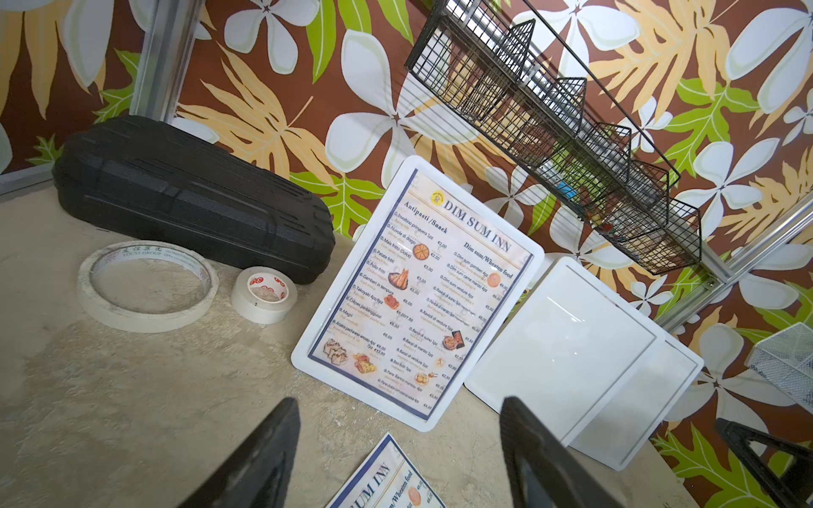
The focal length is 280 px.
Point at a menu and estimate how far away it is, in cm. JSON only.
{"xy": [441, 267], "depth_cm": 27.4}
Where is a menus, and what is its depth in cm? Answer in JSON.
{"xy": [385, 484], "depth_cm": 24.3}
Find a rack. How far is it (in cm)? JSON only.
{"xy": [472, 60], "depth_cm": 45.9}
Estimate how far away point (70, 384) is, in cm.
17.8
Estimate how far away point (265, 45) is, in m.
0.431
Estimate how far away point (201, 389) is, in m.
0.216
